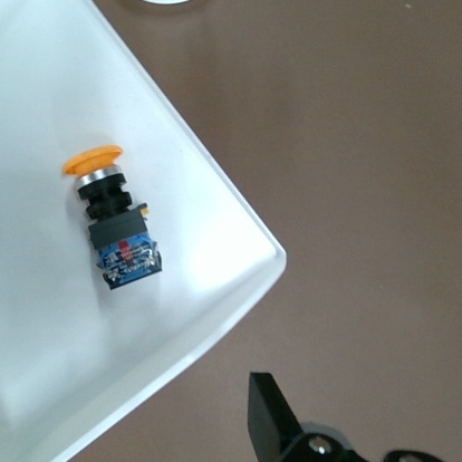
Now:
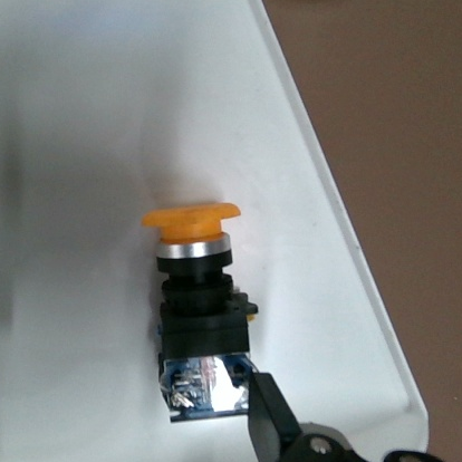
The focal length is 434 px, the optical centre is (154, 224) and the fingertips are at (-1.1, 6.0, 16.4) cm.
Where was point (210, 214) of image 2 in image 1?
[101, 152]
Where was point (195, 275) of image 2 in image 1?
[102, 192]
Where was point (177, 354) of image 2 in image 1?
[103, 244]
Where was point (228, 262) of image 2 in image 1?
[122, 181]
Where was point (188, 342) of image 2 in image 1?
[107, 234]
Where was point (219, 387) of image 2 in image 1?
[135, 258]
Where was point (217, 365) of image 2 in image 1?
[130, 244]
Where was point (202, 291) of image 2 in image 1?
[109, 201]
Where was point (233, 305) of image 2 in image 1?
[132, 207]
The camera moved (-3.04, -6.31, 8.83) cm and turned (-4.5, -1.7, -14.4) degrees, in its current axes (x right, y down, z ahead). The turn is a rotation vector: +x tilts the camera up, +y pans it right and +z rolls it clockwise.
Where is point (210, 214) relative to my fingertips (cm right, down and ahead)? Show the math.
Match in image 1: (101, 152)
Lens distortion: small
With the camera's turn undone = (101, 152) rotated by (4.5, 1.7, 14.4) degrees = (137, 107)
Parallax in y = 107 − 214 = -107 px
Pixels from centre = 107 − 224 = -117 px
Depth = (focal length × move down − pixels from centre × move ahead) ÷ parallax = (434 × (-6.31) − (-117) × 8.83) ÷ (-107) = (-2738.54 − (-1033.11)) ÷ (-107) = -1705.43 ÷ (-107) = 15.9 cm
Right of the camera = (x − centre x) × depth ÷ focal length = (210 − 154) × 15.9 ÷ 434 = 2.1 cm
Down from the camera = (y − centre y) × depth ÷ focal length = (214 − 224) × 15.9 ÷ 434 = -0.4 cm
From the fingertips = (right, down, depth) − fingertips = (2.1, -0.4, 15.9) − (-1.1, 6.0, 16.4) = (3.2, -6.4, -0.5) cm
Between the fingers? no
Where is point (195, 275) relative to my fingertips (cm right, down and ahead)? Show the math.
Match in image 1: (102, 192)
Lens distortion: small
With the camera's turn undone = (102, 192) rotated by (4.5, 1.7, 14.4) degrees = (128, 147)
Parallax in y = 147 − 275 = -128 px
Pixels from centre = 147 − 224 = -77 px
Depth = (focal length × move down − pixels from centre × move ahead) ÷ parallax = (434 × (-6.31) − (-77) × 8.83) ÷ (-128) = (-2738.54 − (-679.91)) ÷ (-128) = -2058.63 ÷ (-128) = 16.1 cm
Right of the camera = (x − centre x) × depth ÷ focal length = (195 − 154) × 16.1 ÷ 434 = 1.5 cm
Down from the camera = (y − centre y) × depth ÷ focal length = (275 − 224) × 16.1 ÷ 434 = 1.9 cm
From the fingertips = (right, down, depth) − fingertips = (1.5, 1.9, 16.1) − (-1.1, 6.0, 16.4) = (2.6, -4.1, -0.3) cm
Between the fingers? no
